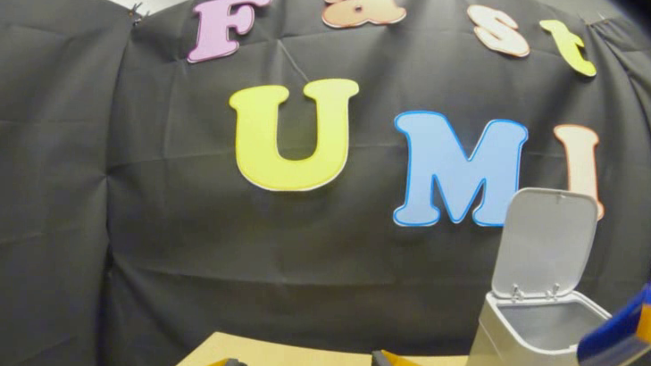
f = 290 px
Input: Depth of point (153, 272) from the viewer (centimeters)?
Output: 74.3
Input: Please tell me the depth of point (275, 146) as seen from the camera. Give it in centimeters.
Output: 74.3
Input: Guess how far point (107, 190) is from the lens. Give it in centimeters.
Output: 80.3
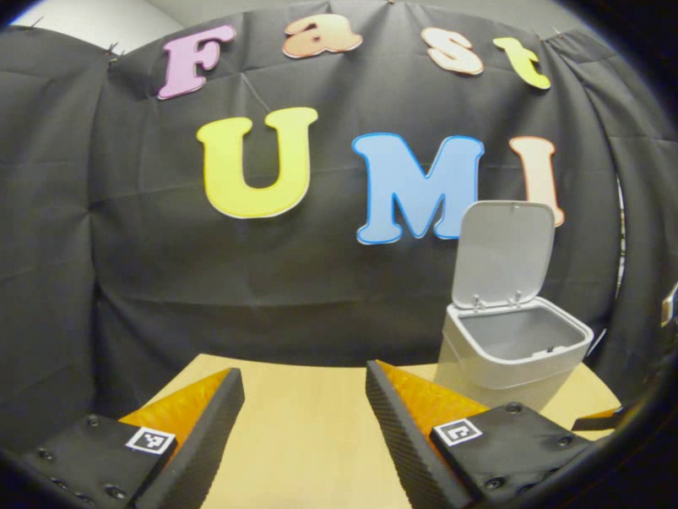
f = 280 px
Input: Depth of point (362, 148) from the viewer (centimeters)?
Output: 65.9
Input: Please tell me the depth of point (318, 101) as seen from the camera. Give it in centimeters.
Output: 64.6
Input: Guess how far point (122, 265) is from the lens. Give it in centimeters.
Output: 69.4
